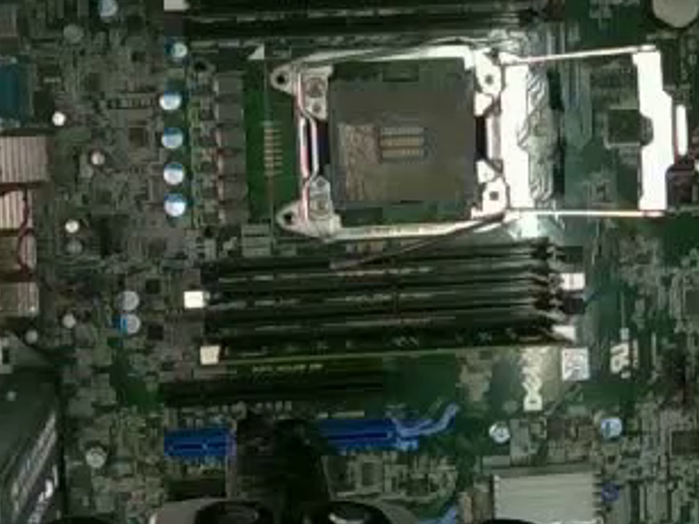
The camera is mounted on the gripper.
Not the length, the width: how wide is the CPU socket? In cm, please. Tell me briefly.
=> Maybe 7.0 cm.
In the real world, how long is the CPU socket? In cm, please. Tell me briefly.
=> Around 13.9 cm, longest side.
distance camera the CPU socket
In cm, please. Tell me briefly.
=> Roughly 35.9 cm from the viewpoint.
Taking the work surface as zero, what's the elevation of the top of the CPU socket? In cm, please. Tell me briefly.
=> It reaches 6.3 cm.
